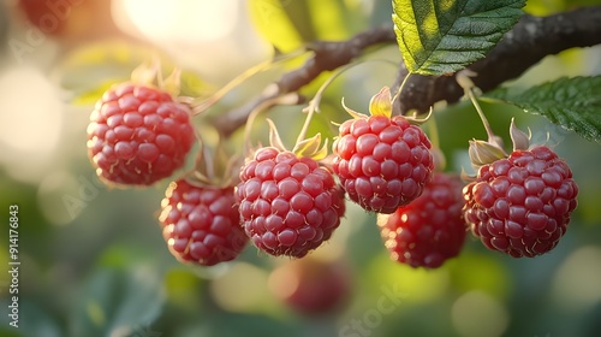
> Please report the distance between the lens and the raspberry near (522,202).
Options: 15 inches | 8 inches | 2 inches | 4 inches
8 inches
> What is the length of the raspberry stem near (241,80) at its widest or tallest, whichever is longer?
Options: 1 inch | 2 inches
1 inch
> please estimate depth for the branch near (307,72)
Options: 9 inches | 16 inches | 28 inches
9 inches
